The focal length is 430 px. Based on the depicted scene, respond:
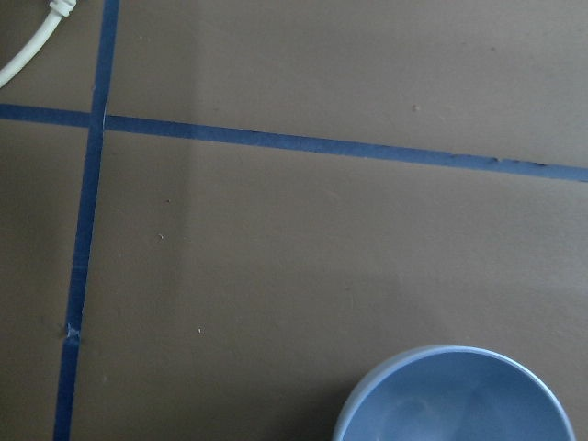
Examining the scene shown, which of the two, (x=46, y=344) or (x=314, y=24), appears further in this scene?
(x=314, y=24)

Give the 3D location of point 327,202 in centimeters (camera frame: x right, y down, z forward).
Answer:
(2.2, -1.4, 28.2)

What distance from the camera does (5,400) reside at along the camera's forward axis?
10.17 inches

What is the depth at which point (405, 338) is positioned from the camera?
11.07 inches

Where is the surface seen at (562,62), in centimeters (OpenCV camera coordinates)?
(19.0, -11.4, 30.2)

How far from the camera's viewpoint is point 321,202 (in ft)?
0.924

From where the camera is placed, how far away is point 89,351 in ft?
0.867

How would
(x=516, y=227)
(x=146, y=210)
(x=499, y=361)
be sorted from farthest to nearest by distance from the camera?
(x=516, y=227)
(x=146, y=210)
(x=499, y=361)

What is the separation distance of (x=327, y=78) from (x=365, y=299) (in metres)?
0.150

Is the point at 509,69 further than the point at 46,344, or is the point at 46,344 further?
the point at 509,69

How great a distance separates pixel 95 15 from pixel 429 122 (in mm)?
231

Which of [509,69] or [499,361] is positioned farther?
[509,69]

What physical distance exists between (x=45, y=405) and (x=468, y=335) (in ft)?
0.892

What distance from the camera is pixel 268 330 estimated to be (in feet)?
0.899

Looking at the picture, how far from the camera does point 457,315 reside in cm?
28.5

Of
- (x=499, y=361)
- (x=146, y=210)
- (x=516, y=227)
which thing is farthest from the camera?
(x=516, y=227)

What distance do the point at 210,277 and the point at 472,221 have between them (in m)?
0.179

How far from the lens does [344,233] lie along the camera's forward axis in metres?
0.282

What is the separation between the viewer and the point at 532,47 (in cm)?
30.1

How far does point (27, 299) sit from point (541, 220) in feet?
1.115

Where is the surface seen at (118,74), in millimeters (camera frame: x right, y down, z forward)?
(-113, -95, 275)

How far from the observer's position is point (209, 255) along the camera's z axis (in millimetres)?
274

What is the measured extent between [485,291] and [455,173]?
82 mm
